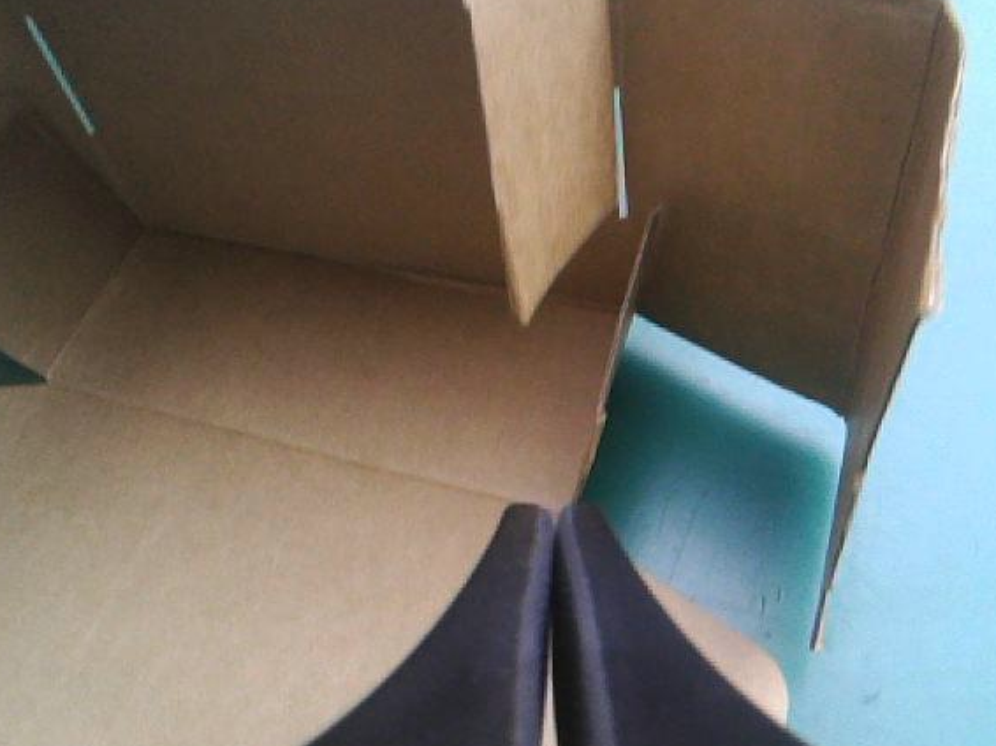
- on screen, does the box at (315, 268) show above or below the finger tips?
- Above.
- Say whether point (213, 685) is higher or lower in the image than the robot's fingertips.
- Lower.
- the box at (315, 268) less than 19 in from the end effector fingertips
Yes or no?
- Yes.
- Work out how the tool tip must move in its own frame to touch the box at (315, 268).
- Left: 4.5 in, down: 1.9 in, forward: 12.3 in.
